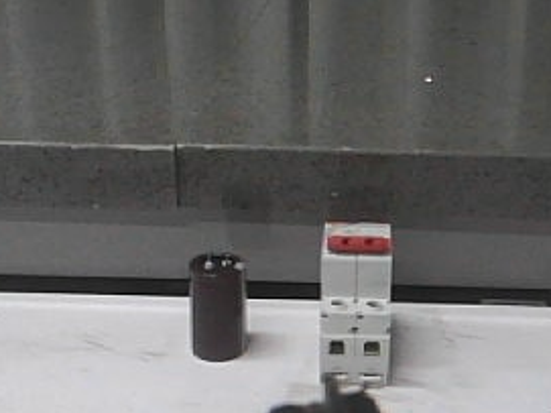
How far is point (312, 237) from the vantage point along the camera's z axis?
593mm

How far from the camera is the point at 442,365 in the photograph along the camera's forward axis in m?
0.526

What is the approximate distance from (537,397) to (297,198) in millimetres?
173

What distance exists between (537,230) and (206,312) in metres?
0.202

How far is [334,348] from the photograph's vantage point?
500 mm

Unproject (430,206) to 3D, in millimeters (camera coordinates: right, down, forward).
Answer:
(88, 0, 569)

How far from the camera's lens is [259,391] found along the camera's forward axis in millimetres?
505

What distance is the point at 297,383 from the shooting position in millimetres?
511

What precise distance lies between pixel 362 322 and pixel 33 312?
0.207 metres

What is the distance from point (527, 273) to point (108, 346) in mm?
248

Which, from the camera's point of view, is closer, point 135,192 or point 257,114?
point 135,192

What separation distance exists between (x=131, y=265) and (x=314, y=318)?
120mm

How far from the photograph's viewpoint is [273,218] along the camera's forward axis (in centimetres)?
58.3

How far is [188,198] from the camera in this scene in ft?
1.906

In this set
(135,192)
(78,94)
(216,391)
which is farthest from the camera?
(78,94)

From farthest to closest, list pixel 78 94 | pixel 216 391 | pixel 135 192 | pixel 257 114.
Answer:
pixel 78 94, pixel 257 114, pixel 135 192, pixel 216 391

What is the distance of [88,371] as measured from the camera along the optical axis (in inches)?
20.71

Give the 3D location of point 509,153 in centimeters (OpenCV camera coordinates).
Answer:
(13.0, -2.9, 55.4)

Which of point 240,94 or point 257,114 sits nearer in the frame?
point 257,114

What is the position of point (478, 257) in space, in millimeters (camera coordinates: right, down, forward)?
(121, 30, 592)

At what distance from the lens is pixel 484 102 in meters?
0.652

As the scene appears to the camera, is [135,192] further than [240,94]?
No

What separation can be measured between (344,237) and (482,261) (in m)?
0.128
